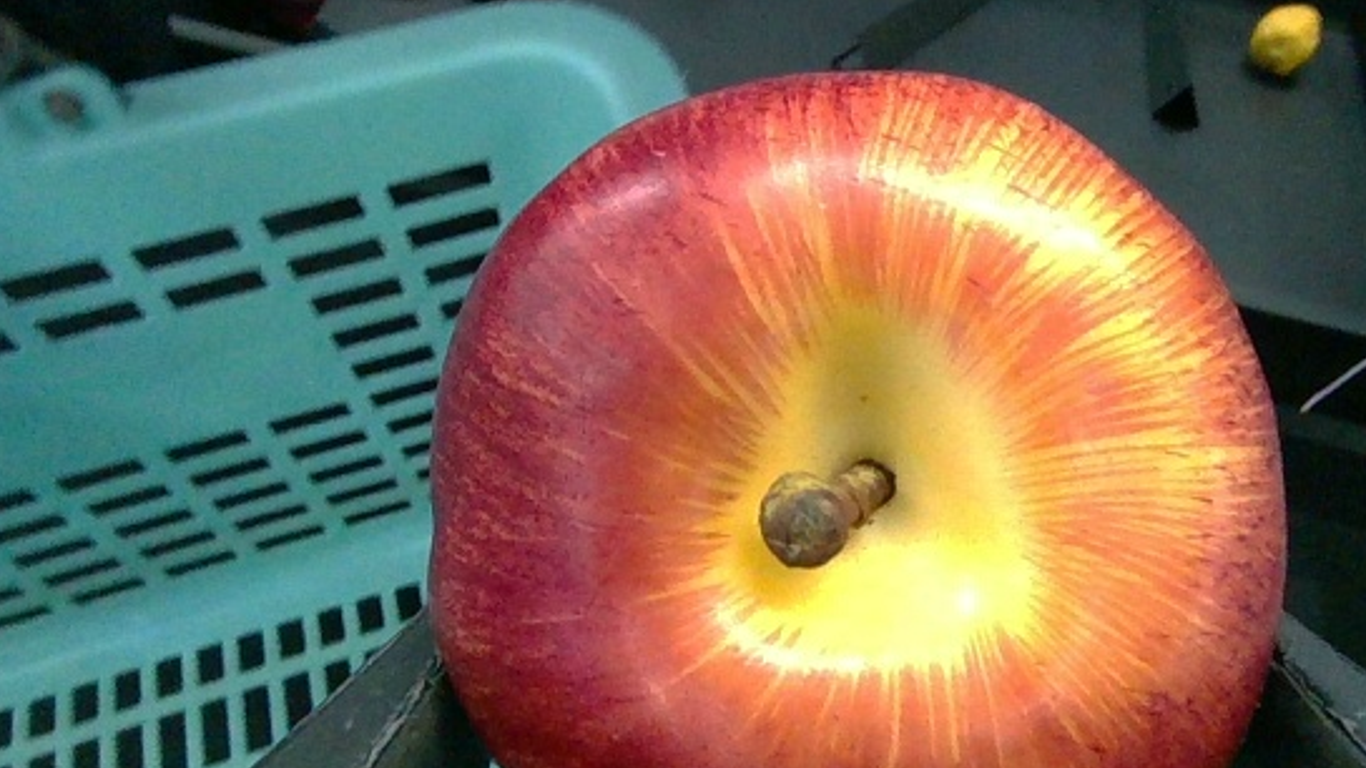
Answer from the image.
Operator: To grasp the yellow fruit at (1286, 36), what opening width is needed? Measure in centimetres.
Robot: 7.2
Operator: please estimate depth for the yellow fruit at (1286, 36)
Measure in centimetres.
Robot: 107.4
